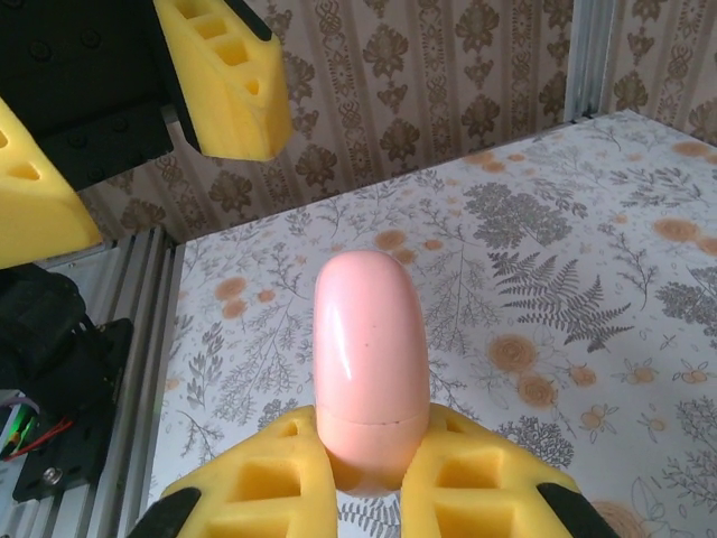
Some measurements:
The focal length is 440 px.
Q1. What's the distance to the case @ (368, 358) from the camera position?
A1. 71 mm

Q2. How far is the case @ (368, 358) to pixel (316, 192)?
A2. 677 mm

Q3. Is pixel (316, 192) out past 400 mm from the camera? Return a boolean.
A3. true

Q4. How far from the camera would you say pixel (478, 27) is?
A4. 641 mm

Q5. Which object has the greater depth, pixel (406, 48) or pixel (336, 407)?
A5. pixel (406, 48)

